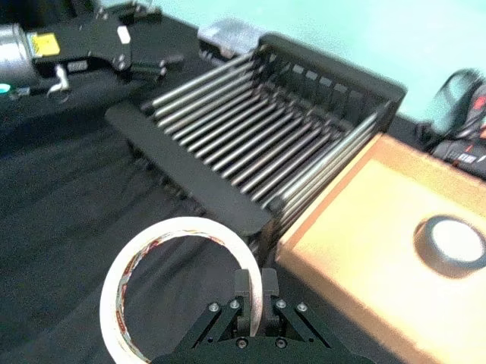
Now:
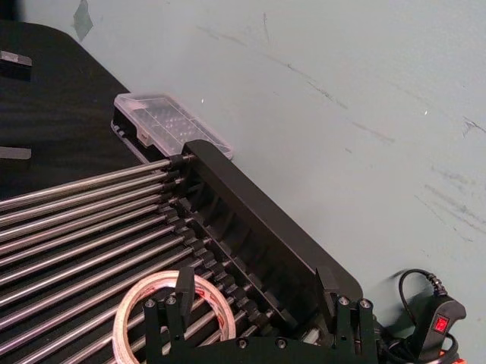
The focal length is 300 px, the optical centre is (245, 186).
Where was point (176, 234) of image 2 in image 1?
[270, 104]
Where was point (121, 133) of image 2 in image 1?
[209, 55]
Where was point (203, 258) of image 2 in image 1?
[292, 112]
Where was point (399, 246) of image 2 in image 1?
[440, 59]
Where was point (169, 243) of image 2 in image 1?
[266, 110]
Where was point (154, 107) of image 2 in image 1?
[226, 28]
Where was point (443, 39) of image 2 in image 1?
out of view
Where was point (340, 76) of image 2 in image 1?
out of view
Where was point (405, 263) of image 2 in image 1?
[447, 71]
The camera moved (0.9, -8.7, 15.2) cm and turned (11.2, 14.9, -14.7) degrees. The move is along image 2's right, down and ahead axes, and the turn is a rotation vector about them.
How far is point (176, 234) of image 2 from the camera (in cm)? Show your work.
In image 1: (270, 104)
Lens distortion: small
Corrected for the turn = (270, 104) rotated by (-11.2, -14.9, 14.7) degrees = (205, 163)
Disparity in y = 163 − 234 = -71 px
Pixels from centre = 163 − 186 = -23 px
Depth = (focal length × move down − pixels from centre × move ahead) ÷ disparity = (300 × (-8.7) − (-23) × 15.2) ÷ (-71) = (-2610 − (-349.6)) ÷ (-71) = -2260.4 ÷ (-71) = 31.8 cm
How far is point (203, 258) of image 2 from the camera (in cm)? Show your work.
In image 1: (292, 112)
Lens distortion: small
Corrected for the turn = (292, 112) rotated by (-11.2, -14.9, 14.7) degrees = (223, 176)
Disparity in y = 176 − 258 = -82 px
Pixels from centre = 176 − 186 = -10 px
Depth = (focal length × move down − pixels from centre × move ahead) ÷ disparity = (300 × (-8.7) − (-10) × 15.2) ÷ (-82) = (-2610 − (-152)) ÷ (-82) = -2458 ÷ (-82) = 30.0 cm
